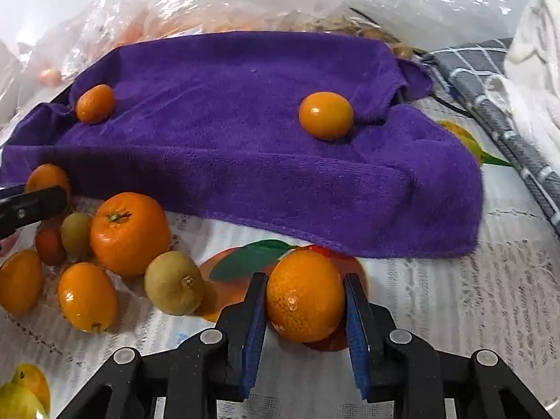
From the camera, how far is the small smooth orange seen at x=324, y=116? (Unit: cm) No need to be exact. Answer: Close to 17 cm.
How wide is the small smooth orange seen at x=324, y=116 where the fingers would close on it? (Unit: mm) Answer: About 35 mm across.
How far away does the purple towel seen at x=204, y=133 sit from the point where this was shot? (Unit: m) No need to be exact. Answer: The depth is 0.20 m.
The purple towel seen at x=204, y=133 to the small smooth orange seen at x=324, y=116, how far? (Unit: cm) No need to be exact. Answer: Roughly 9 cm.
